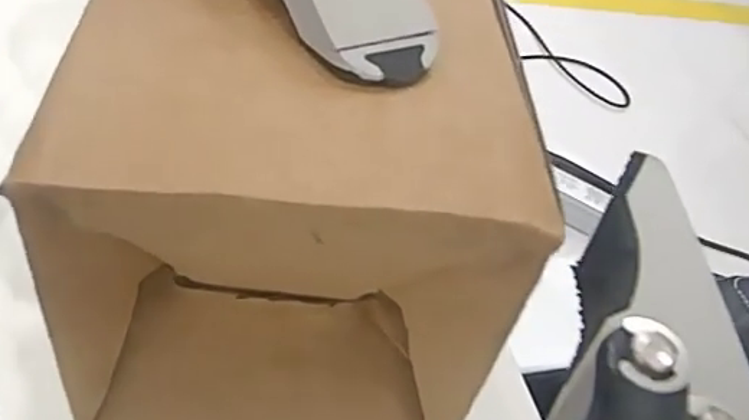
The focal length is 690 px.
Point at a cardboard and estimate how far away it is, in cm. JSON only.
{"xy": [271, 255], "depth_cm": 11.1}
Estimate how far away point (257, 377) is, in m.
0.14
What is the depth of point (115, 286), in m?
0.13
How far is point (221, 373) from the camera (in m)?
0.14
